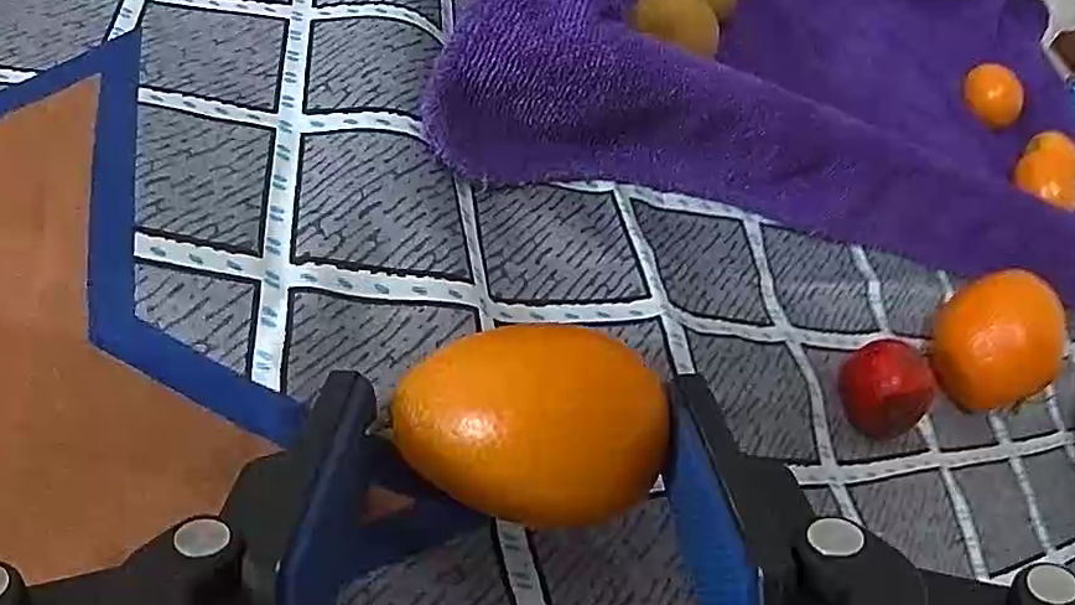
* **the oval orange fruit at (539, 424) physical width:** 4.1 centimeters
* **est. distance the oval orange fruit at (539, 424) to the purple towel at (827, 117):** 12.2 centimeters
